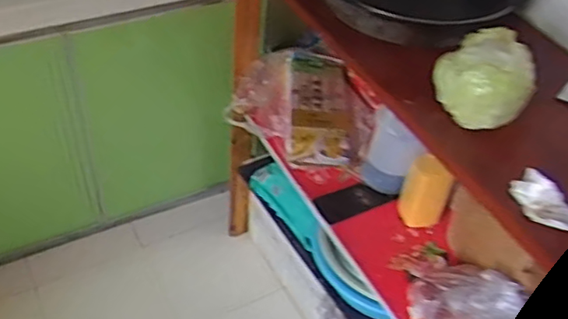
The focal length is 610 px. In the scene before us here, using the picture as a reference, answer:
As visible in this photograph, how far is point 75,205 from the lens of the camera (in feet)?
4.824

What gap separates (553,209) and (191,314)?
3.967ft

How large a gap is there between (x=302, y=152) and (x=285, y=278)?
1.588 feet

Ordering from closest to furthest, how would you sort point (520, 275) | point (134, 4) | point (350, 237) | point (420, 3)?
point (520, 275) → point (420, 3) → point (350, 237) → point (134, 4)

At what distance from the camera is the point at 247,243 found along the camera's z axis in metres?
1.715

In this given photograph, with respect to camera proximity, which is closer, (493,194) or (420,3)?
(493,194)

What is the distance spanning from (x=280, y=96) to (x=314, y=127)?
3.90 inches

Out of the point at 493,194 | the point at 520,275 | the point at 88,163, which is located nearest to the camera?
the point at 493,194

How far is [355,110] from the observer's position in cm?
122.4

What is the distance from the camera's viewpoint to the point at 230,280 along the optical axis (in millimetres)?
1710

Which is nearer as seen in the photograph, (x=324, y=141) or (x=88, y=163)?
(x=324, y=141)

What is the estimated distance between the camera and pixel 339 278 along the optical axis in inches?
44.83

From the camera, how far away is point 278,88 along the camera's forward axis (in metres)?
1.298

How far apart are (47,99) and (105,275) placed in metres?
0.591

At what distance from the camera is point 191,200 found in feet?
5.567

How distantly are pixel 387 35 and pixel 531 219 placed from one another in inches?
13.55

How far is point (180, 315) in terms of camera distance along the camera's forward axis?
1677 millimetres

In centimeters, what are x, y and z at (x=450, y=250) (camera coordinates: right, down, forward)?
(28.8, 15.7, 104.8)

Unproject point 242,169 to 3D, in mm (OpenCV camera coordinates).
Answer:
(-101, 23, 1465)

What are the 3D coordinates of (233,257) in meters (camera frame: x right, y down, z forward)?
(-0.144, 0.276, 1.717)

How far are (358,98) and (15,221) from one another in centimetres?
86.1

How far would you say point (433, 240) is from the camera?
1.067 meters

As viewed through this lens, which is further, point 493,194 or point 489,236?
point 489,236
